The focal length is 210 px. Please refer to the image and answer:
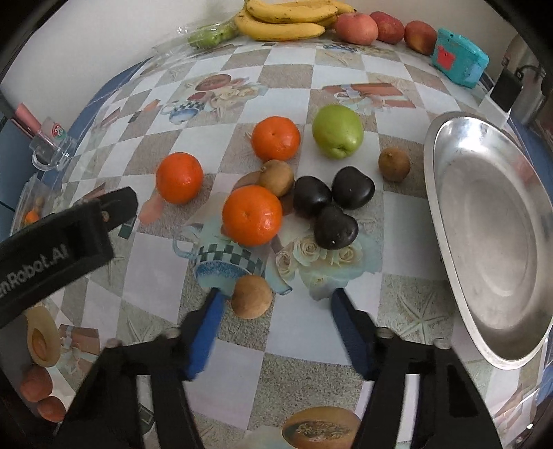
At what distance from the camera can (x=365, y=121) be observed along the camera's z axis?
164 mm

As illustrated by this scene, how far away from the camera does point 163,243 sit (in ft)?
0.51

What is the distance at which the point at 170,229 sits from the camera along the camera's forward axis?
157 mm

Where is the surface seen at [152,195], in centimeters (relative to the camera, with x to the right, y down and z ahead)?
(-11.7, -4.0, 17.4)

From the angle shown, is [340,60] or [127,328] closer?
[127,328]

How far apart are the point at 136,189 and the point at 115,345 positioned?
17.2cm

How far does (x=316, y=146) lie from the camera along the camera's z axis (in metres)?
0.16

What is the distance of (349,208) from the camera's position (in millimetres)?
130

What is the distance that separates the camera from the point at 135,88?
270mm

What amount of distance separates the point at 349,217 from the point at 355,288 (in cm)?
4.5

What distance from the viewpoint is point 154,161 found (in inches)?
7.44

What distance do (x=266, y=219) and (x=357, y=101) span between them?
16.6 cm

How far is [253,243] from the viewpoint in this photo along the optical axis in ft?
0.42

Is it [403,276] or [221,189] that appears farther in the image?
[221,189]

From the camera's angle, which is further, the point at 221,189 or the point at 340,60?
the point at 340,60

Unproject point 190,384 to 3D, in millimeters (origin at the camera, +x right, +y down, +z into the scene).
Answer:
(-62, 107, 118)

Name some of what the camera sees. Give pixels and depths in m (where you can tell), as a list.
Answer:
- green apple [337,131]: 0.127 m
- steel plate [484,238]
